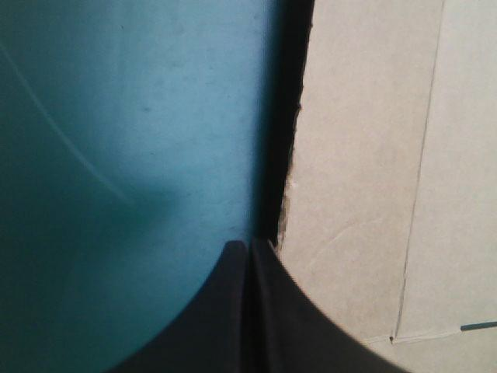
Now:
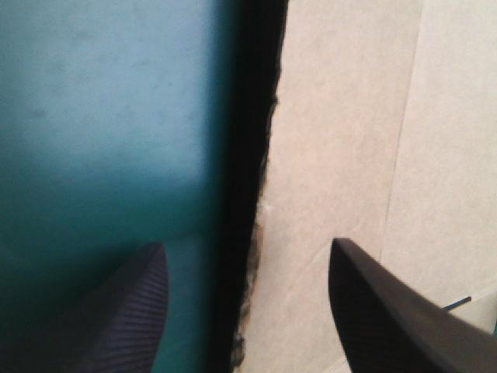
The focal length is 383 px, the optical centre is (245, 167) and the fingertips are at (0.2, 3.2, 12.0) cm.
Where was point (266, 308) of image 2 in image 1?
[293, 265]
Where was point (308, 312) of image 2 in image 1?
[331, 282]
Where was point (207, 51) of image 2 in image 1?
[255, 76]
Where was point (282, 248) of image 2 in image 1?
[306, 219]
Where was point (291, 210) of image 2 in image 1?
[313, 191]
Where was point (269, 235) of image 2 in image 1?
[295, 206]
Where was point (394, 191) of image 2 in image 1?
[419, 198]
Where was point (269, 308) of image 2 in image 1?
[296, 266]
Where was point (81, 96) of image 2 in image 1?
[172, 100]
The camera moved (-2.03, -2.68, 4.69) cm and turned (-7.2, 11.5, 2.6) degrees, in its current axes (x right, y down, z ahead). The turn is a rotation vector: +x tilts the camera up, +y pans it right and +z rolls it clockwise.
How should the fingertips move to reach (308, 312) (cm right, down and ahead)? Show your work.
In image 1: (331, 282)
Lens distortion: small
With the camera's turn undone = (331, 282) rotated by (7.2, -11.5, -2.6) degrees = (255, 227)
Parallax in y = 227 - 312 = -85 px
Pixels from centre = 227 - 167 = 60 px
Depth = (focal length × move down - pixels from centre × move ahead) / parallax = (383 × (-2.68) - 60 × 4.69) / (-85) = (-1026.44 - 281.4) / (-85) = -1307.84 / (-85) = 15.4 cm
Right of the camera = (x - centre x) × depth / focal length = (308 - 245) × 15.4 / 383 = 2.5 cm
Down from the camera = (y - centre y) × depth / focal length = (312 - 167) × 15.4 / 383 = 5.8 cm
From the fingertips = (right, down, depth) - fingertips = (2.5, 5.8, 15.4) - (0.2, 3.2, 12.0) = (2.3, 2.6, 3.4) cm
Would the fingertips close on that exact spot? no
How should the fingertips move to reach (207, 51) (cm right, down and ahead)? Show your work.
In image 1: (255, 76)
Lens distortion: small
With the camera's turn undone = (255, 76) rotated by (7.2, -11.5, -2.6) degrees = (171, 23)
Parallax in x = 171 - 207 = -36 px
Pixels from centre = 171 - 245 = -74 px
Depth = (focal length × move right - pixels from centre × move ahead) / parallax = (383 × (-2.03) - (-74) × 4.69) / (-36) = (-777.49 - (-347.06)) / (-36) = -430.43 / (-36) = 12.0 cm
Right of the camera = (x - centre x) × depth / focal length = (207 - 245) × 12.0 / 383 = -1.2 cm
Down from the camera = (y - centre y) × depth / focal length = (51 - 167) × 12.0 / 383 = -3.6 cm
From the fingertips = (right, down, depth) - fingertips = (-1.2, -3.6, 12.0) - (0.2, 3.2, 12.0) = (-1.4, -6.8, 0.0) cm
Would the fingertips close on that exact spot? no
